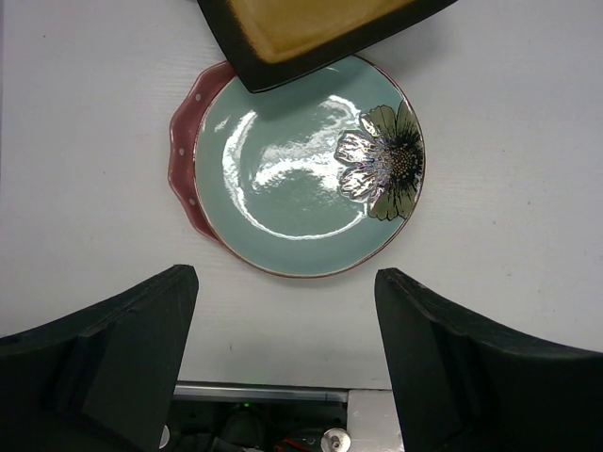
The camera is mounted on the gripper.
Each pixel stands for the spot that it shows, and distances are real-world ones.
The Euclidean distance from point x=107, y=393 to point x=280, y=334 measures 28.5 cm.
From the viewpoint of this photo, point x=400, y=251 is 35.4 cm away.
From the camera's viewpoint, the farther of point x=107, y=393 and point x=280, y=334 is point x=280, y=334.
